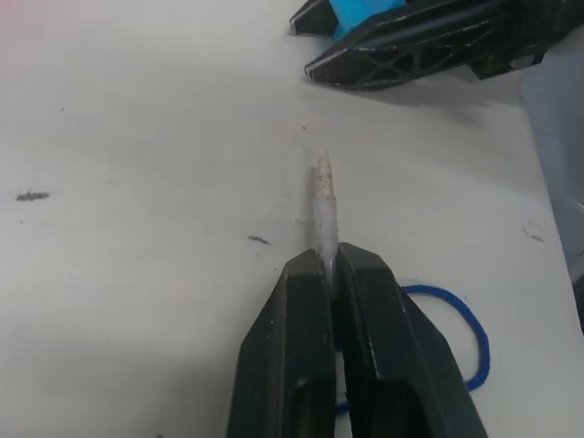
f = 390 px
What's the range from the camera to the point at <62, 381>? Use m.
Approximately 0.080 m.

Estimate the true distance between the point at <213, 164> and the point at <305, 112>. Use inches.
Approximately 1.5 in.

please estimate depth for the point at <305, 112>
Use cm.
Approximately 13.3 cm.

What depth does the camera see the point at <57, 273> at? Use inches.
Approximately 3.5 in.

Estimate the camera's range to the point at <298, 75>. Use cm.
Approximately 14.2 cm.

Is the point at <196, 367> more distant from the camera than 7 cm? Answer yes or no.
Yes.

